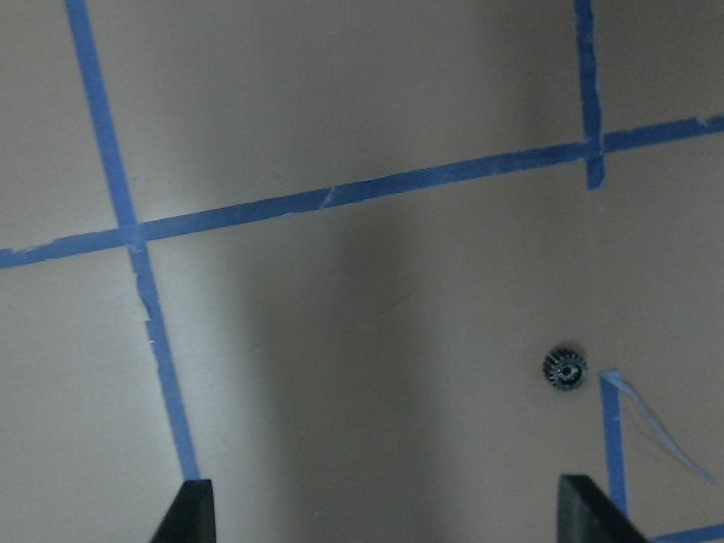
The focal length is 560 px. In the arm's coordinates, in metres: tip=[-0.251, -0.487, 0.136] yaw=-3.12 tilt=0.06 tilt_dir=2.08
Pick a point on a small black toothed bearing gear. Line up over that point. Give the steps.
Small black toothed bearing gear: at (566, 368)
Spot straight below the gripper: (355, 345)
Error right in the image ≈ 0.117 m
Error up in the image ≈ -0.016 m
Image right, in the arm's axes = (cos(yaw), sin(yaw)) = (cos(-3.12), sin(-3.12)) = (-1.000, -0.022)
Image up, in the arm's axes = (-sin(yaw), cos(yaw)) = (0.022, -1.000)
Move = error right × image right + error up × image up = 0.117 × (-1.000, -0.022) + (-0.016) × (0.022, -1.000) = (-0.117, 0.013) m
New position = tip + move = (-0.251, -0.487) + (-0.117, 0.013) = (-0.368, -0.474) m
Length of the move = √((-0.117)² + 0.013²) = 0.118 m
Lined up to begin with (within 0.02 m)? 0.118 ≥ 0.02, so no
